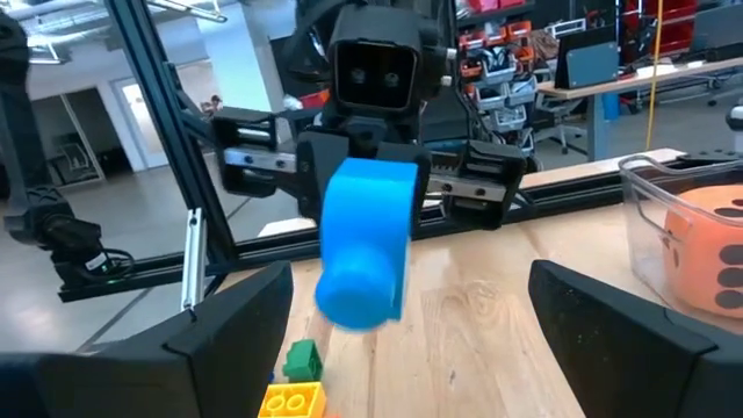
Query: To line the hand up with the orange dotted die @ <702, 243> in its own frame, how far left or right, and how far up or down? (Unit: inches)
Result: Right 8.9 inches and down 2.3 inches
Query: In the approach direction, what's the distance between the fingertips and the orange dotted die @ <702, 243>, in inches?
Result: 5.9 inches
